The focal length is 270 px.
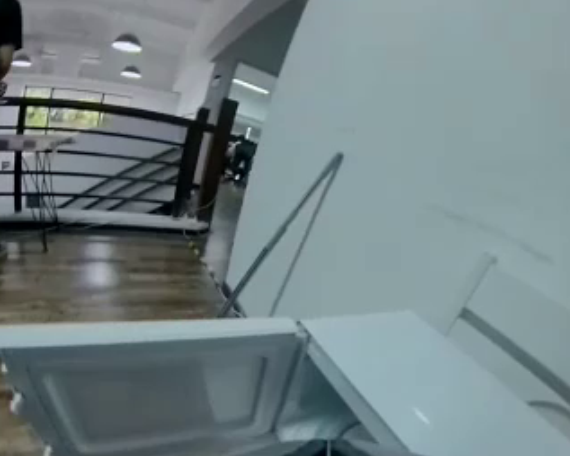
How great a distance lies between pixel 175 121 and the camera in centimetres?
229.0

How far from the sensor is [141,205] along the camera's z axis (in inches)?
102.75

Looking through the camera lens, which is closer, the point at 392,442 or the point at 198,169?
the point at 392,442

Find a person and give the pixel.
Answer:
(8, 26)

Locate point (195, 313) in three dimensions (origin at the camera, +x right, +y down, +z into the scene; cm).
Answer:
(-51.4, 45.4, 145.3)

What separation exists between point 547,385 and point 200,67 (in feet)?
17.06

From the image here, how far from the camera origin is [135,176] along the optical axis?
2.52 meters

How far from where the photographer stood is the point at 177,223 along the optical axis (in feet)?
8.00

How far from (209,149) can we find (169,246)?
938 millimetres

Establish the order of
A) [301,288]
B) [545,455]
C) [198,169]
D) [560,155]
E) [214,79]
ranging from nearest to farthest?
[545,455]
[560,155]
[301,288]
[198,169]
[214,79]

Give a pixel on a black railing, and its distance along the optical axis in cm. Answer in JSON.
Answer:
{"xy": [115, 158], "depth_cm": 233.6}

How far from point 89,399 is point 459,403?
45.9 centimetres

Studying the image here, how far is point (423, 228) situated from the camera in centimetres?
57.4

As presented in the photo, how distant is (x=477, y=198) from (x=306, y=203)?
61.6 centimetres

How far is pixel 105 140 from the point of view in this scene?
220.7cm

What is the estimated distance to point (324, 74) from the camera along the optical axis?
104.8 centimetres

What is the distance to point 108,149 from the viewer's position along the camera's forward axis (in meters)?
2.26

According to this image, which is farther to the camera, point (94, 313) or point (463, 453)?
point (94, 313)

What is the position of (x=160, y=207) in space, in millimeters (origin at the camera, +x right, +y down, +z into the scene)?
(-1222, -237, 2699)
